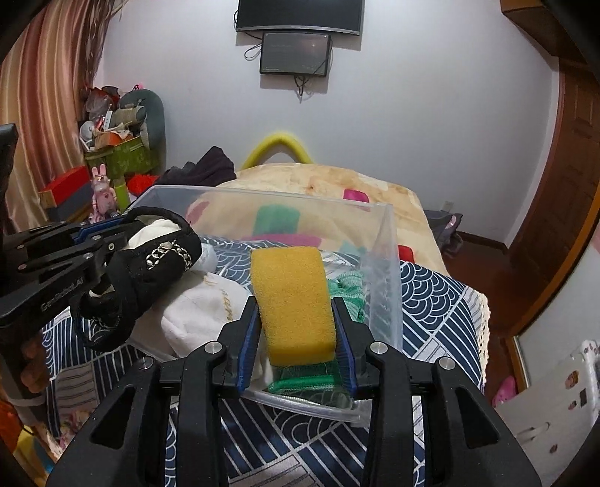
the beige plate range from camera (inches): not in the image
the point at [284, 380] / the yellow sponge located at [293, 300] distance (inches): 1.7
